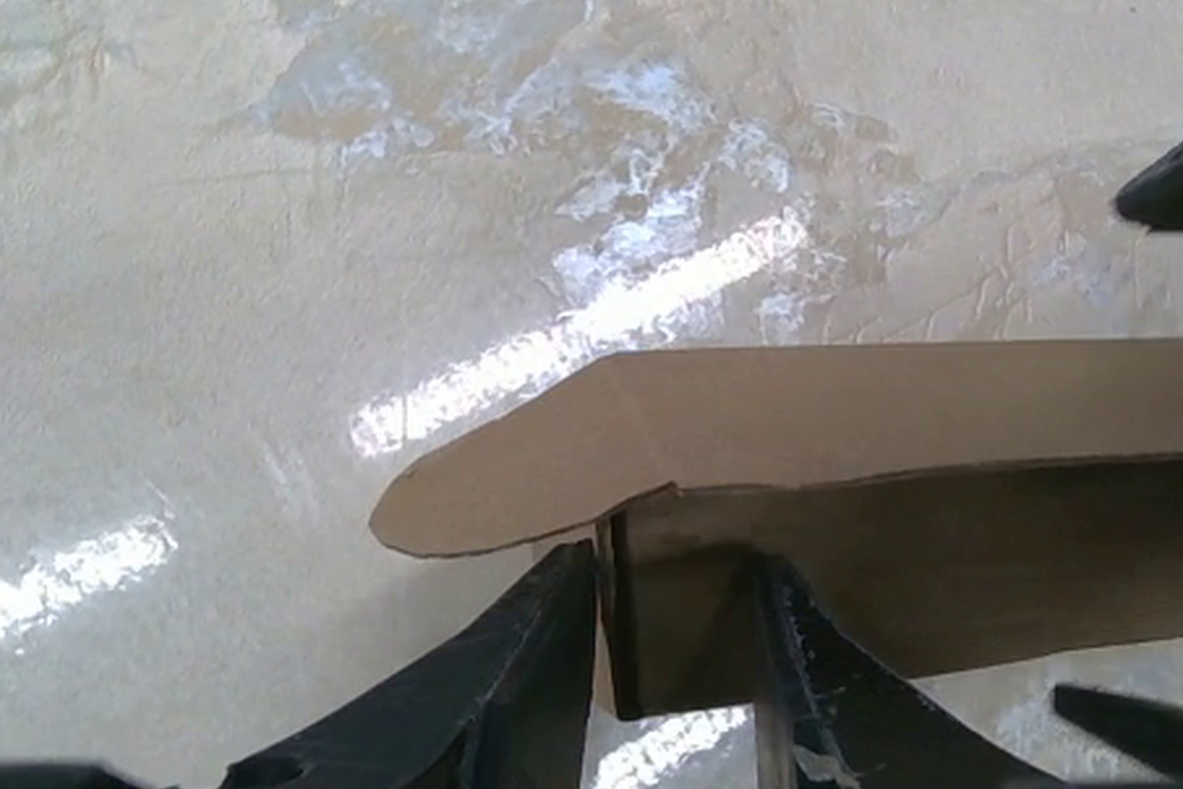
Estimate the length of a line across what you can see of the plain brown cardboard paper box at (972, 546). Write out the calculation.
Real span ≈ 5.1 cm
Edge pixels: (945, 345), (988, 664)
Span in pixels = √((988 − 945)² + (664 − 345)²) = 322 px
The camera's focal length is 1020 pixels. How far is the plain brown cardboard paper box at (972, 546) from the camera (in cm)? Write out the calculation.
Distance from the camera = focal length × real span / span in pixels = 1020 × 5.1 / 322 = 16.2 cm
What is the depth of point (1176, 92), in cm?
30.5
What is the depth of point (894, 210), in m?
0.27
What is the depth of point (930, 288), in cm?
27.1
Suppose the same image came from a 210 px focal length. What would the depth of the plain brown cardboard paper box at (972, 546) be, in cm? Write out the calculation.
Distance from the camera = focal length × real span / span in pixels = 210 × 5.1 / 322 = 3.3 cm
